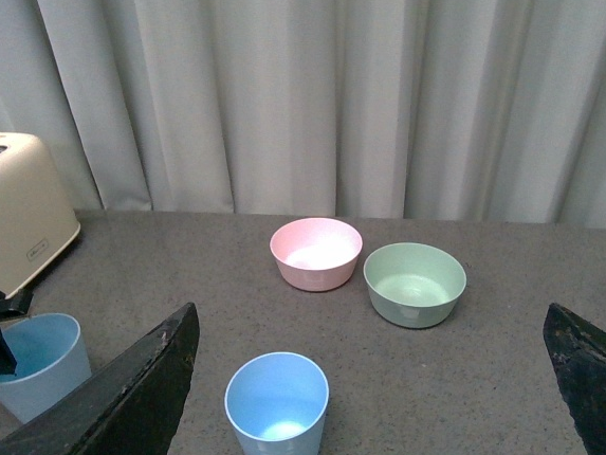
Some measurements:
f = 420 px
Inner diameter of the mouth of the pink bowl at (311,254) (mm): 116
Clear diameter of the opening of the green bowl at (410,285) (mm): 113
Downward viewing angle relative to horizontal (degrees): 31
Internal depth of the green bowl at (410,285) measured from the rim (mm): 45
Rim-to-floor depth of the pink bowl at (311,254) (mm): 44
